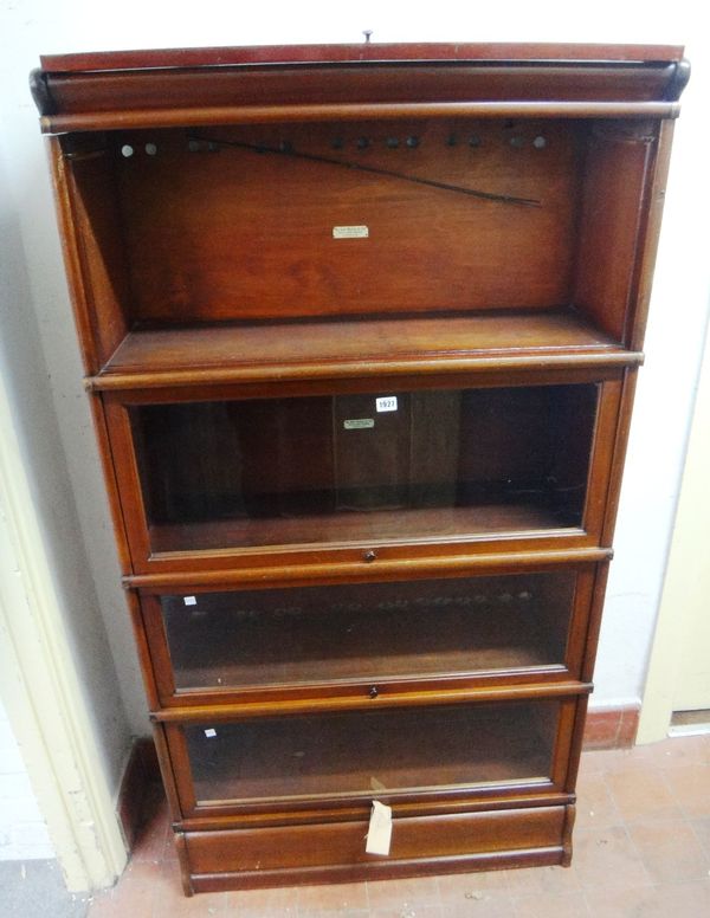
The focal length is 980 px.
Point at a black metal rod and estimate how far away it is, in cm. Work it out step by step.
Location: (370, 170)
Endpoints: (188, 137), (541, 204)
Span in the image = √((541 - 188)² + (204 - 137)²) = 359 px
Physical span ≈ 57.1 cm
Distance = focal length × physical span / span in the image = 980 × 57.1 / 359 = 155.9 cm
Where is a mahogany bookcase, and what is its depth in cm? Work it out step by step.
Location: (363, 422)
Endpoints: (357, 50), (369, 872)
Span in the image = √((369 - 357)² + (872 - 50)²) = 822 px
Physical span ≈ 132.2 cm
Distance = focal length × physical span / span in the image = 980 × 132.2 / 822 = 157.6 cm
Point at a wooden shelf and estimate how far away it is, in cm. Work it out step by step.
Location: (359, 347)
Endpoints: (89, 380), (638, 356)
Span in the image = √((638 - 89)² + (380 - 356)²) = 550 px
Physical span ≈ 82.2 cm
Distance = focal length × physical span / span in the image = 980 × 82.2 / 550 = 146.5 cm
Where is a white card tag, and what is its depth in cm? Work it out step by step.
Location: (379, 829)
Endpoints: (376, 853), (381, 803)
Span in the image = √((381 - 376)² + (853 - 803)²) = 50 px
Physical span ≈ 9.0 cm
Distance = focal length × physical span / span in the image = 980 × 9.0 / 50 = 176.4 cm
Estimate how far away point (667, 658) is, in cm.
206.4
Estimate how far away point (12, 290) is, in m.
1.597
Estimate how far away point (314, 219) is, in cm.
156.2
